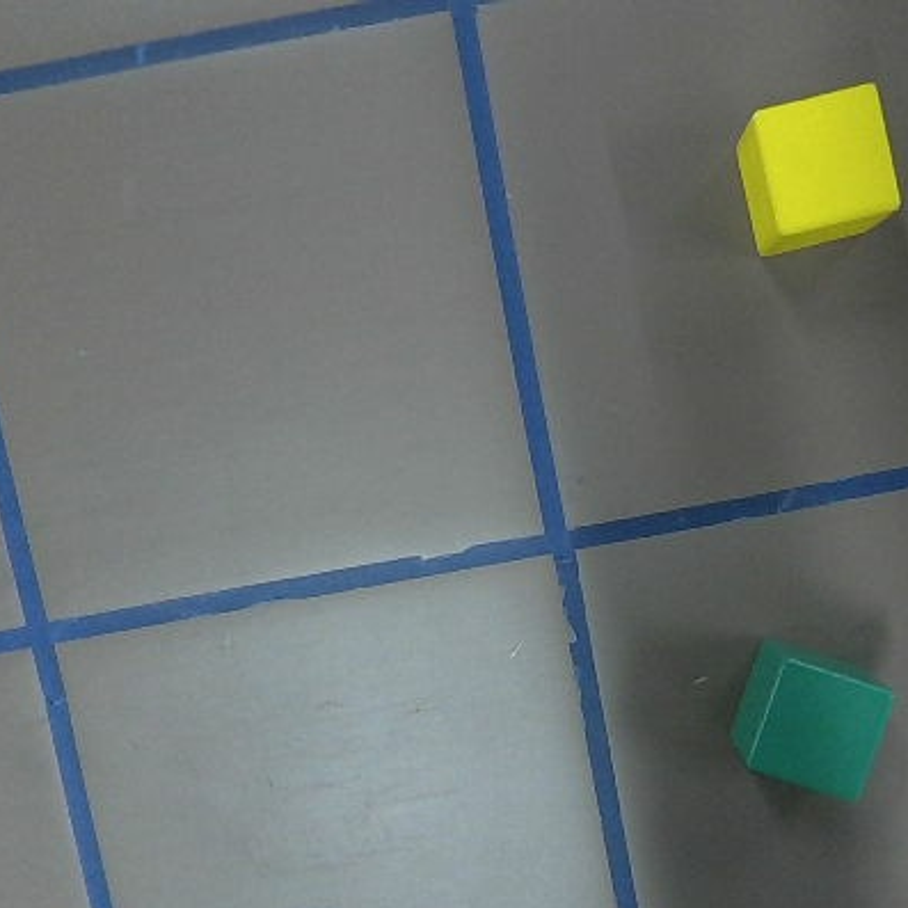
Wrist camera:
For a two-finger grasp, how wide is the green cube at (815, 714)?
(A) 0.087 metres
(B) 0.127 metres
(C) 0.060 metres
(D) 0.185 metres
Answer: (C)
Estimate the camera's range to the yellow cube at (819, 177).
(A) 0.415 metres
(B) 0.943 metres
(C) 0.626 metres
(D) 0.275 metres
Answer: (A)
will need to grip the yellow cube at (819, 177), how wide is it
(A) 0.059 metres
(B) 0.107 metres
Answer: (A)
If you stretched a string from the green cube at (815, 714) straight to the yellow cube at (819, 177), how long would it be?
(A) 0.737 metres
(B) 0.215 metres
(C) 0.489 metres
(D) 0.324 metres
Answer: (B)
